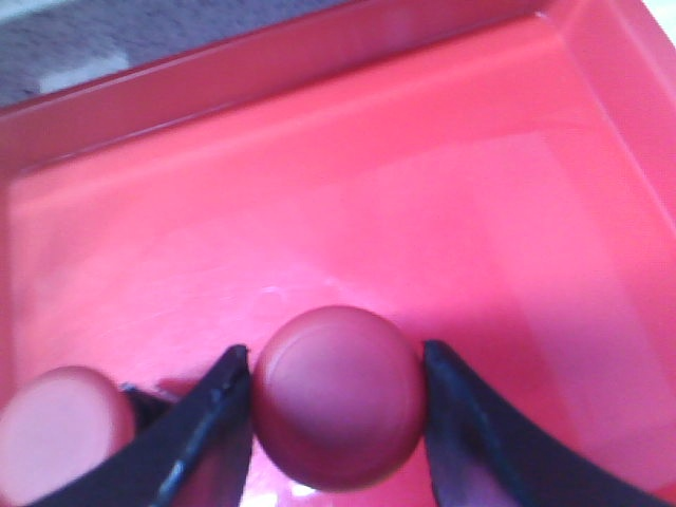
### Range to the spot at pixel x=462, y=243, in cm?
22.6 cm

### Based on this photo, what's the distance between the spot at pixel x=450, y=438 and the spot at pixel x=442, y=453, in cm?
0.8 cm

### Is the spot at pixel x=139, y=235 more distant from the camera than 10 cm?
yes

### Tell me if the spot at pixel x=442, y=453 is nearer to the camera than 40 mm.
no

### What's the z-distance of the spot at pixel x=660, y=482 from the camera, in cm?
18.6 cm

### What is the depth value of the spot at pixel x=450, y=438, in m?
0.090 m

